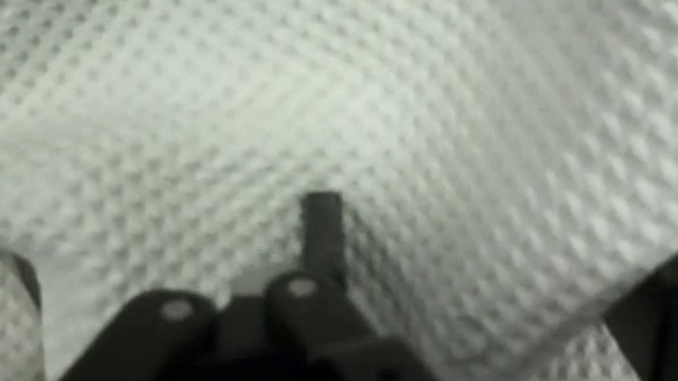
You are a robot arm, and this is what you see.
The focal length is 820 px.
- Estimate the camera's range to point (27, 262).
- roughly 0.182 m
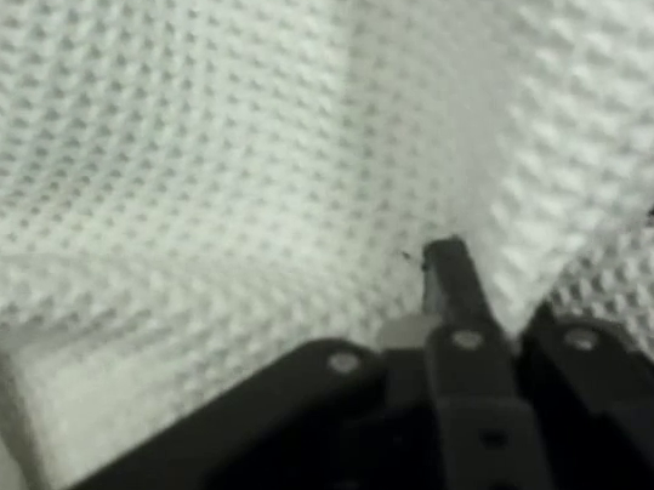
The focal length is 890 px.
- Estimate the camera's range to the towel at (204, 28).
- roughly 0.167 m
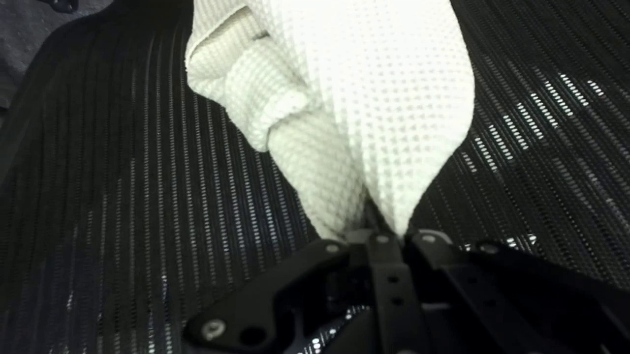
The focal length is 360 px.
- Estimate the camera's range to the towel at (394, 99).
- roughly 0.149 m
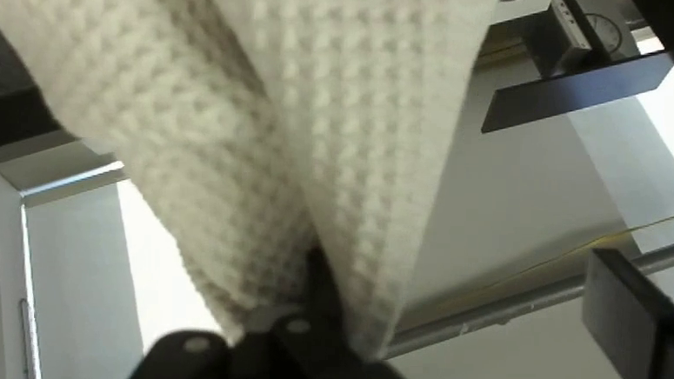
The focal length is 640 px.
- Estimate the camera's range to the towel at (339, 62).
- roughly 0.122 m
